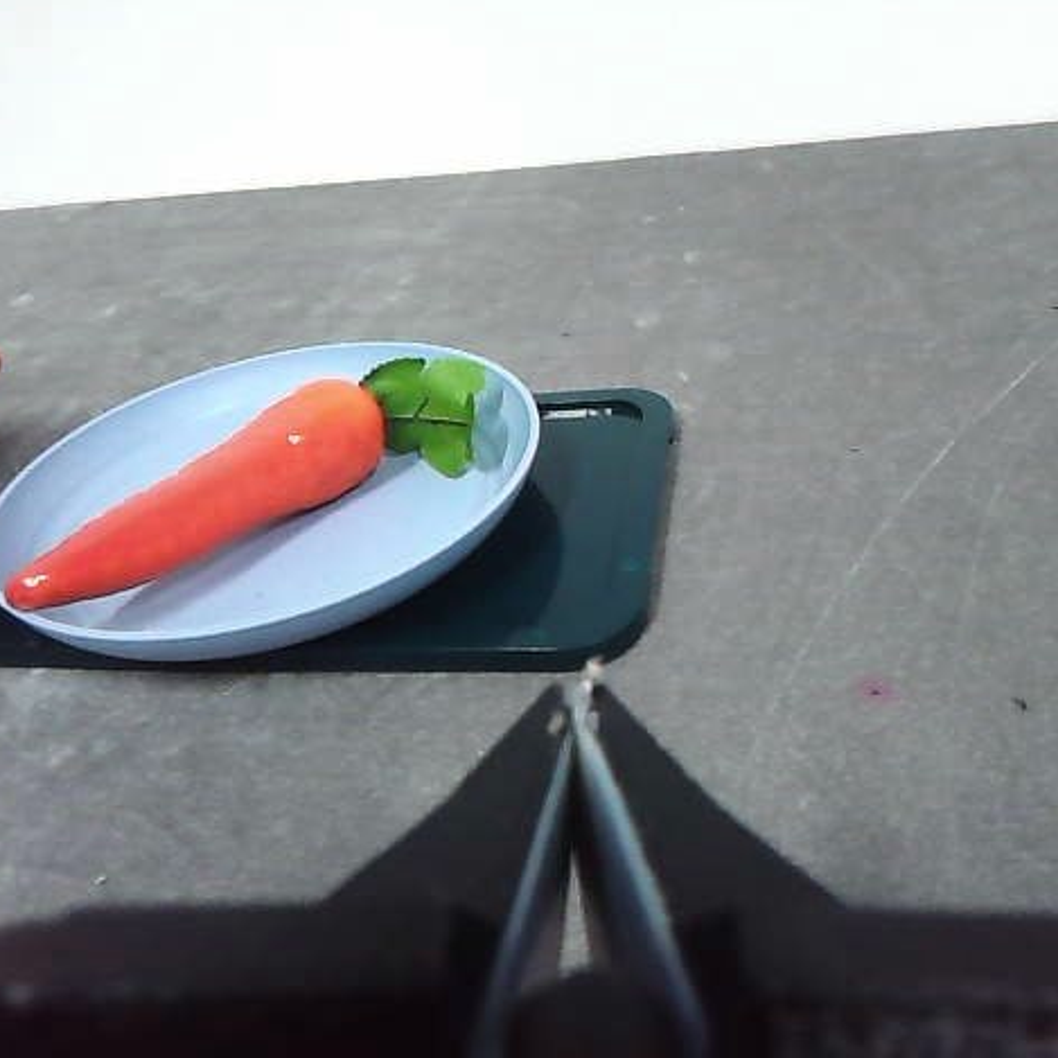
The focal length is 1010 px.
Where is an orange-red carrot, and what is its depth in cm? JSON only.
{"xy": [314, 443], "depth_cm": 35.9}
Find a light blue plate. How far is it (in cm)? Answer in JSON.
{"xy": [328, 567], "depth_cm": 35.2}
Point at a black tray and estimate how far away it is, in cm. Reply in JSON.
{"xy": [553, 594], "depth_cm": 33.0}
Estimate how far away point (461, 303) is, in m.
0.556
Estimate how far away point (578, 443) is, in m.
0.407
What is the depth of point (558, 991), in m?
0.091
